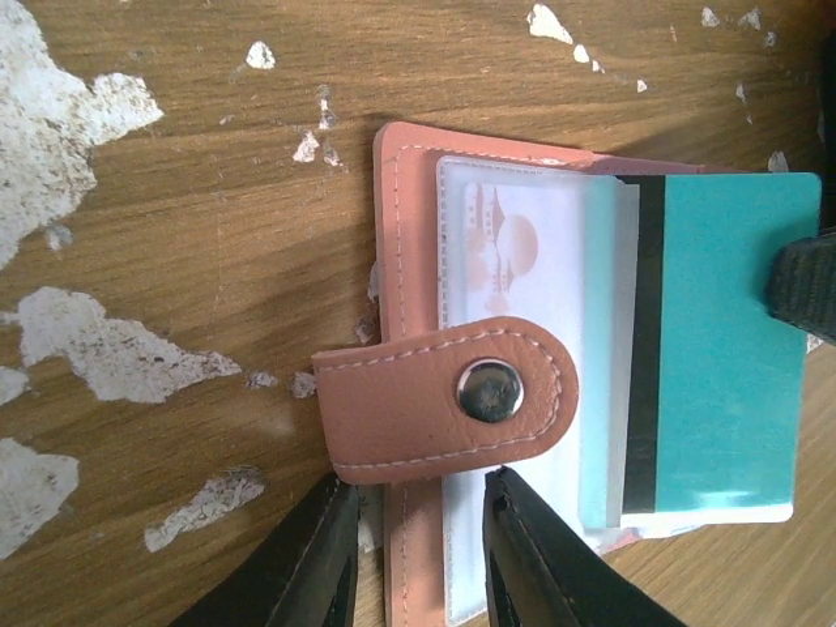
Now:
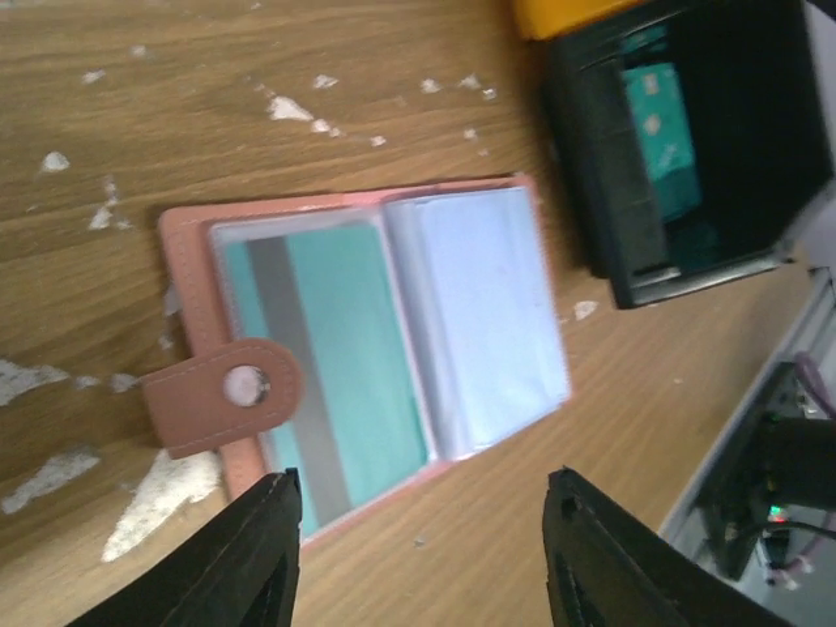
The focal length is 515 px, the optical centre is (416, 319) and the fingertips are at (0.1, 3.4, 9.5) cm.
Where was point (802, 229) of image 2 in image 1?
out of view
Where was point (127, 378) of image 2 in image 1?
[310, 379]
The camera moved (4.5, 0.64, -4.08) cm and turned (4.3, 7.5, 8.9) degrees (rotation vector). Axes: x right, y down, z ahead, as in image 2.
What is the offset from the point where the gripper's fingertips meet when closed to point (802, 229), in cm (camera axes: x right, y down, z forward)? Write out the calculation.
Match in image 1: out of view, so can't triangulate
Depth by eye ≈ 24.2 cm
Right of the camera ≈ 18.5 cm
Down from the camera ≈ -4.3 cm
Offset = (right, down, depth) − fingertips = (18.5, -4.3, 24.2) − (0.1, 3.4, 9.5) = (18.4, -7.7, 14.7) cm
Would the fingertips close on that exact spot? no
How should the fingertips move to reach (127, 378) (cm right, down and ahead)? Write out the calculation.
Match in image 1: (310, 379)
Lens distortion: small
Without the rotation = (310, 379) rotated by (-4.3, -7.5, -8.9) degrees = (250, 443)
Parallax in x = 250 − 127 = 123 px
Pixels from centre = 250 − 416 = -166 px
Depth = (focal length × move right − pixels from centre × move ahead) ÷ parallax = (515 × 4.5 − (-166) × (-4.08)) ÷ 123 = (2317.5 − 677.28) ÷ 123 = 1640.22 ÷ 123 = 13.3 cm
Right of the camera = (x − centre x) × depth ÷ focal length = (127 − 416) × 13.3 ÷ 515 = -7.5 cm
Down from the camera = (y − centre y) × depth ÷ focal length = (378 − 319) × 13.3 ÷ 515 = 1.5 cm
Offset = (right, down, depth) − fingertips = (-7.5, 1.5, 13.3) − (0.1, 3.4, 9.5) = (-7.6, -1.9, 3.8) cm
Would the fingertips close on that exact spot? no
